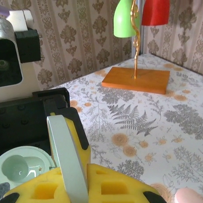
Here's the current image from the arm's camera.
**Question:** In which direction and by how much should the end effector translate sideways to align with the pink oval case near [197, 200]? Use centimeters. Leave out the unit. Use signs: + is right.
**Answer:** 19.4

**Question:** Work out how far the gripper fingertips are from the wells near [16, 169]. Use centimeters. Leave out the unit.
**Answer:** 4.0

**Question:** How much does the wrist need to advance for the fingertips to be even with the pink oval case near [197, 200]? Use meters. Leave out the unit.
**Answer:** 0.118

